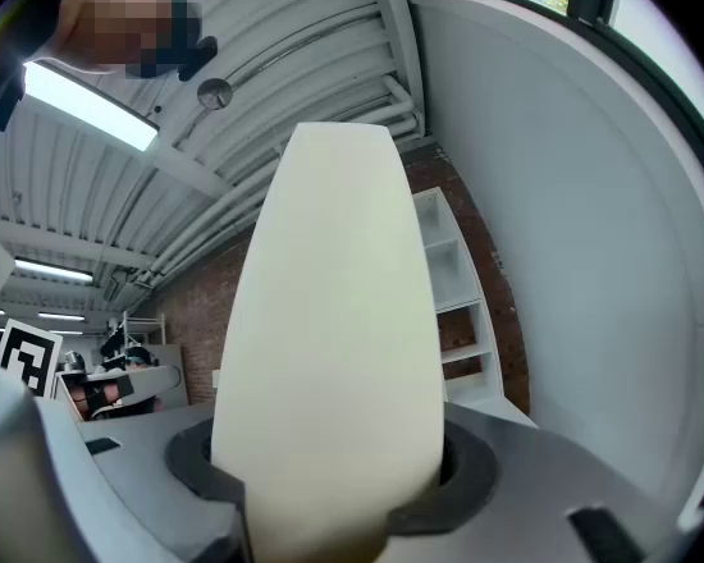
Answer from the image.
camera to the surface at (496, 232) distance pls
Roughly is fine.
1.1 metres

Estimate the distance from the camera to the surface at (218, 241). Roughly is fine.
2.0 metres

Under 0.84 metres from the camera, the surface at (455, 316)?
no

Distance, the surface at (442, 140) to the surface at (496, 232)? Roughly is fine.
0.9 metres

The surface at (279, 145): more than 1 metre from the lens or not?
yes

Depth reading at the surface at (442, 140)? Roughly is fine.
1.4 metres

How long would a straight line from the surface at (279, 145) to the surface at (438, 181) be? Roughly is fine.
1.2 metres

